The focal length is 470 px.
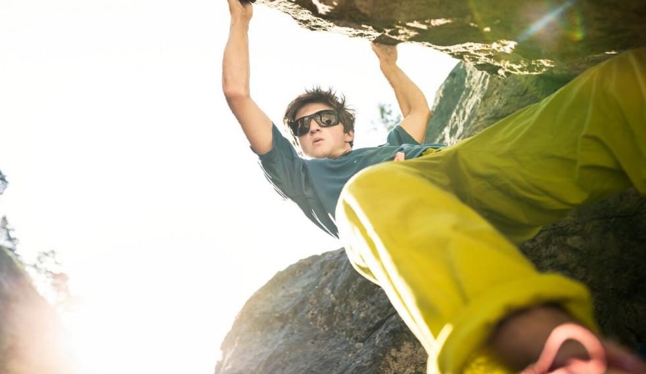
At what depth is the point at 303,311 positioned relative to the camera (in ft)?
15.5

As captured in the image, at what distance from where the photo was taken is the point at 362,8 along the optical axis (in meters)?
2.14

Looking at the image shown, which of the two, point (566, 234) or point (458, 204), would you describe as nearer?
point (458, 204)

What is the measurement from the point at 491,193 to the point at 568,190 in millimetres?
261

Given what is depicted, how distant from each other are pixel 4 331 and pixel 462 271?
16.8ft

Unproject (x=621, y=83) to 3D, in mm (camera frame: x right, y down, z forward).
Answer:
(996, -348, 1581)

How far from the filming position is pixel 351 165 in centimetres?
296

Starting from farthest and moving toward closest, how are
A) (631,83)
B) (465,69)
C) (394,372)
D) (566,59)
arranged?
(465,69), (394,372), (566,59), (631,83)

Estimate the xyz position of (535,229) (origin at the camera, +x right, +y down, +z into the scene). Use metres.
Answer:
(0.85, 0.17, 1.89)

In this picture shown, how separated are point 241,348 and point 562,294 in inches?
177

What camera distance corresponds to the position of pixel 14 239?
23.8ft

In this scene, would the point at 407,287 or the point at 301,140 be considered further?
the point at 301,140

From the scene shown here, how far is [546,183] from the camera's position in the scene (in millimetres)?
1723

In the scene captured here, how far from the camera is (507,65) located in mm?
2562

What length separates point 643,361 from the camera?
0.88 m

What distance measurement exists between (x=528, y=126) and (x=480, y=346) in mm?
1106

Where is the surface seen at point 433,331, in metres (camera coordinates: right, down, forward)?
(0.24, 0.32, 1.05)

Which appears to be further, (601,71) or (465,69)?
(465,69)

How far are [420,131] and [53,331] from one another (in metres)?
5.10

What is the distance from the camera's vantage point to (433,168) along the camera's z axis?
5.75 feet

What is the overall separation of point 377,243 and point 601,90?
40.2 inches

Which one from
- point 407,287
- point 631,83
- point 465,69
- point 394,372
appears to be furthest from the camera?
point 465,69

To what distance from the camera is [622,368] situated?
2.81ft
